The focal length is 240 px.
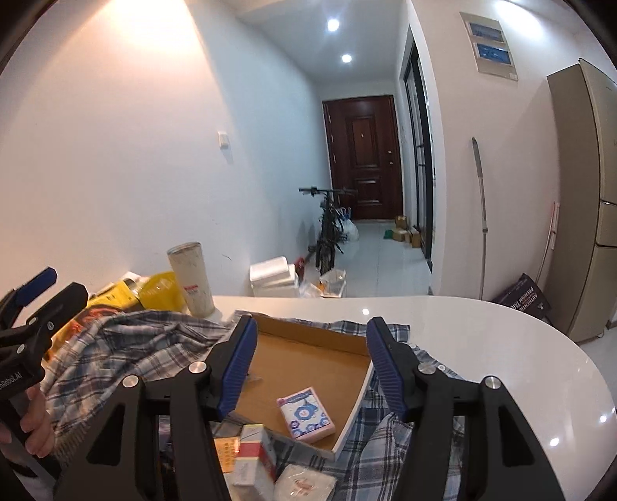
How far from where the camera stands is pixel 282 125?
2.079 meters

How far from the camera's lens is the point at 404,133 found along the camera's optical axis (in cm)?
305.2

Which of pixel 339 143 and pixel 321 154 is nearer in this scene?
pixel 321 154

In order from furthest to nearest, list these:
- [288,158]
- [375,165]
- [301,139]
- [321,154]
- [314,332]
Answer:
[375,165] > [321,154] > [301,139] > [288,158] > [314,332]

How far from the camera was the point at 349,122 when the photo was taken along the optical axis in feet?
11.870

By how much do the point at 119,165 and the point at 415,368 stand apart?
1004 millimetres

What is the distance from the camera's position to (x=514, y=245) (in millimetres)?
1150

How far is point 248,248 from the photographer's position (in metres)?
1.576

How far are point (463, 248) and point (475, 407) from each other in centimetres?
153.2

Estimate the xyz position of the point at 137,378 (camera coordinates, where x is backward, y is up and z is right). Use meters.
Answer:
(-0.062, -0.046, -0.063)

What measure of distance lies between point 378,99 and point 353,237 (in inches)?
97.14

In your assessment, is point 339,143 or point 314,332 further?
point 339,143

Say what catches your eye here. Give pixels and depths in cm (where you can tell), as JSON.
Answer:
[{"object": "bicycle", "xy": [330, 228], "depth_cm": 253.5}, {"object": "table", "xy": [487, 342], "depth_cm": 31.9}, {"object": "pink-and-blue tissue pack", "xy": [306, 413], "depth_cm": 24.1}, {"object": "fridge", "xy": [592, 193]}, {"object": "plaid shirt", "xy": [126, 350], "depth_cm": 35.6}, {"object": "shallow cardboard tray", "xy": [310, 330], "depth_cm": 37.8}]

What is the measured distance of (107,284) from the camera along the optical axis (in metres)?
0.615

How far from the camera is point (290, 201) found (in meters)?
2.309

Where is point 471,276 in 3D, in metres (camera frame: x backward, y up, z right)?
(-1.316, -0.161, 1.069)

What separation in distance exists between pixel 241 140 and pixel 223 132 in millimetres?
203

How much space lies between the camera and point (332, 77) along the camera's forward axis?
3.060 metres
